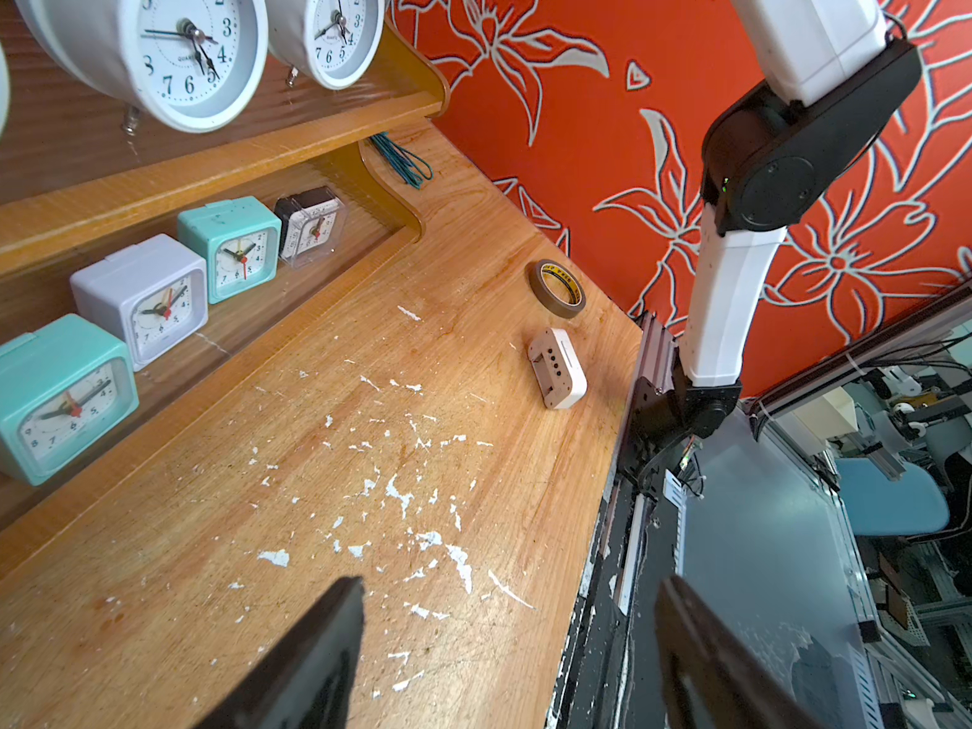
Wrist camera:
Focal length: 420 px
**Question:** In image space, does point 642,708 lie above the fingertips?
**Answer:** no

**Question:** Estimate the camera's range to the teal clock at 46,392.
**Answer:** 19.2 cm

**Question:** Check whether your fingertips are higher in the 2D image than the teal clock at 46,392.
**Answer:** no

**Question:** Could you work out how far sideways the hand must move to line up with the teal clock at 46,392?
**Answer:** left 21.2 cm

